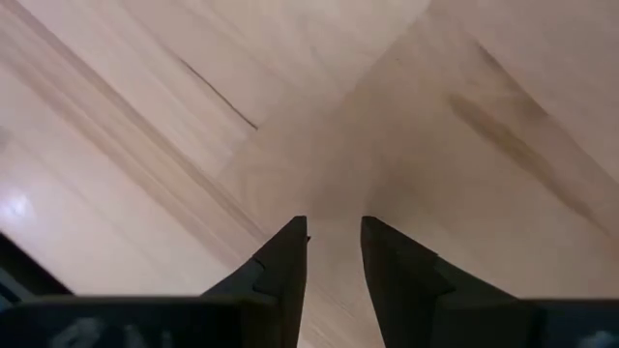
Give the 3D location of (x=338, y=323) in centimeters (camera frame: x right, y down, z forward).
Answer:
(1.2, 6.0, 12.7)

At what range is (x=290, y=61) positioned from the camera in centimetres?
10.5

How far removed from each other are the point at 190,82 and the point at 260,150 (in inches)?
1.37

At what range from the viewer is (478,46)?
96 mm

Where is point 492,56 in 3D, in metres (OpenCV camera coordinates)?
(0.056, -0.037, 0.096)

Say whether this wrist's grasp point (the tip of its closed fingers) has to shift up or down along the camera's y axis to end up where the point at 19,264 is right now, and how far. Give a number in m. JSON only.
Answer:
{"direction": "down", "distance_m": 0.023}

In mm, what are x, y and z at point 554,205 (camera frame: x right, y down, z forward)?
(82, 10, 104)

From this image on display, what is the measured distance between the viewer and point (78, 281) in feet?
0.467

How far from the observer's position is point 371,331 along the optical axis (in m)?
0.126

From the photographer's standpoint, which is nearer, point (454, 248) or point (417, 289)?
point (417, 289)

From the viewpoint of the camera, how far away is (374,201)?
0.113 meters

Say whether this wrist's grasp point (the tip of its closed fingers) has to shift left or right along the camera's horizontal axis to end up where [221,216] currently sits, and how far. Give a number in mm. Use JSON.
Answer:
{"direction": "left", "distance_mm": 45}

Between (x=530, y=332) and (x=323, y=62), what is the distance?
90 millimetres

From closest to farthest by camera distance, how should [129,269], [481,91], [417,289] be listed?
[417,289] → [481,91] → [129,269]

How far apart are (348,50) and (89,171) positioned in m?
0.112

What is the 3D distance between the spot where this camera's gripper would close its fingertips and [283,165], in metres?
0.030

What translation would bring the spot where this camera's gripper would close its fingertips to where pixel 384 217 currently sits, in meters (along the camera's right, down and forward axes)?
(0.017, -0.003, 0.004)

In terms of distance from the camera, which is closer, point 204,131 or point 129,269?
point 204,131

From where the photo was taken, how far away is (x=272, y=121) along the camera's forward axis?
0.364ft

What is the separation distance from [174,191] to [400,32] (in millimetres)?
100

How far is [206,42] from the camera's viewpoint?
10.7cm

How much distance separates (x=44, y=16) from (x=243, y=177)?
9.3 cm

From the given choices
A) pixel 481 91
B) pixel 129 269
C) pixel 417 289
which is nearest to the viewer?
pixel 417 289

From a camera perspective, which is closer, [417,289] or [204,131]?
[417,289]

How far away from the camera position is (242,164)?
0.383ft

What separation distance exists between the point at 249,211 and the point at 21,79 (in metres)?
0.102

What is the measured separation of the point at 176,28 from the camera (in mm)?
108
